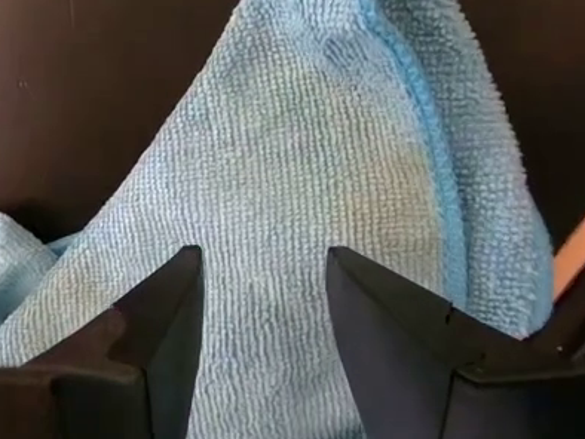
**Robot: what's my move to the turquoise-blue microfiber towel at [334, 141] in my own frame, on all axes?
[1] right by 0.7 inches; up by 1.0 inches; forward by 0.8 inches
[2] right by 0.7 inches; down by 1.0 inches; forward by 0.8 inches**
1

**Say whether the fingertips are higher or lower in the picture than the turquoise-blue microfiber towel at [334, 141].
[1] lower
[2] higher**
1

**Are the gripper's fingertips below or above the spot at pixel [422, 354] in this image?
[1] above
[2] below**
1

